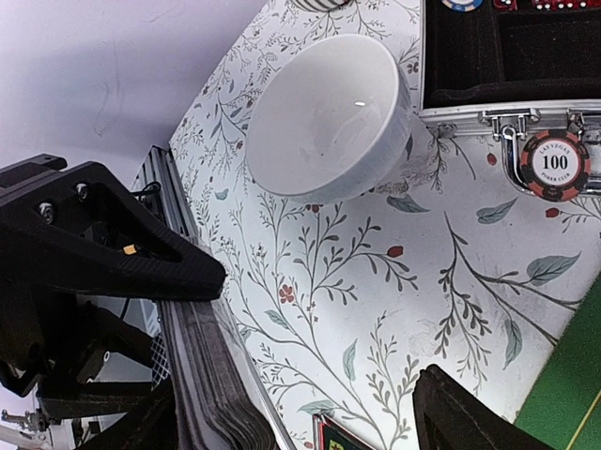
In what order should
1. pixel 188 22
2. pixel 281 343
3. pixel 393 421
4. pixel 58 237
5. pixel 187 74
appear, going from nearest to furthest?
pixel 58 237 < pixel 393 421 < pixel 281 343 < pixel 188 22 < pixel 187 74

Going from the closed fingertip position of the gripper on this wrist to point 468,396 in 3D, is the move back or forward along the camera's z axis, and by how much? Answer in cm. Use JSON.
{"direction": "back", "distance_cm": 2.5}

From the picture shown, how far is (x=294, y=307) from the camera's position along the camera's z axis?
24.0 centimetres

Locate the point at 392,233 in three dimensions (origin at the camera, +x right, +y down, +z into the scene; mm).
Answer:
(59, 7, 202)

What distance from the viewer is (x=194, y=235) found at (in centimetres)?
36.1

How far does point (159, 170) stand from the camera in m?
0.505

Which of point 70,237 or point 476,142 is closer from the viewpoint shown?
point 70,237

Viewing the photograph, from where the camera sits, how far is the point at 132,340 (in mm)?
135

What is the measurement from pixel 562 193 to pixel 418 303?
4.05 inches

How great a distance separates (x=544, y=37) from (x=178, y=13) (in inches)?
20.23

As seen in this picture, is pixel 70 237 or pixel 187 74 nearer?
pixel 70 237

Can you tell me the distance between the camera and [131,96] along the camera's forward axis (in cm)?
48.1

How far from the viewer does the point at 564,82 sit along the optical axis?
0.109 metres

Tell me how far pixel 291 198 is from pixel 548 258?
0.484 ft

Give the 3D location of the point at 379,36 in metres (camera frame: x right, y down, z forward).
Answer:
(0.070, -0.170, 0.251)

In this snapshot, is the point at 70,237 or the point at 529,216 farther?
the point at 529,216

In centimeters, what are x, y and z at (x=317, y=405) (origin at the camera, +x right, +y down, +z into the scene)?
(1.1, 13.0, 20.3)

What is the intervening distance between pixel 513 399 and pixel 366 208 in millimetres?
155

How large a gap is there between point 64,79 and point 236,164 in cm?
37.9

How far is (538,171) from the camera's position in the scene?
0.132 meters

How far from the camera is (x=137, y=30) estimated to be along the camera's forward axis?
1.352ft

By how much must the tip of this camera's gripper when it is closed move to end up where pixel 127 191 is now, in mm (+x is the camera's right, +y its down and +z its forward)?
(-69, -64, 18)

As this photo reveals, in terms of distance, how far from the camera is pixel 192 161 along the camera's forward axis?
420 millimetres

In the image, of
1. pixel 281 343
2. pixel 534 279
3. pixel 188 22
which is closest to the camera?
pixel 534 279

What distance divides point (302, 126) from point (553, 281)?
0.197 meters

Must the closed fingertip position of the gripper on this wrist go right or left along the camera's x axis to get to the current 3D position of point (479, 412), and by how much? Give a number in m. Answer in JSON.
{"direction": "right", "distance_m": 0.042}

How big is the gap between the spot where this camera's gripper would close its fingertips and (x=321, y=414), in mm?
134
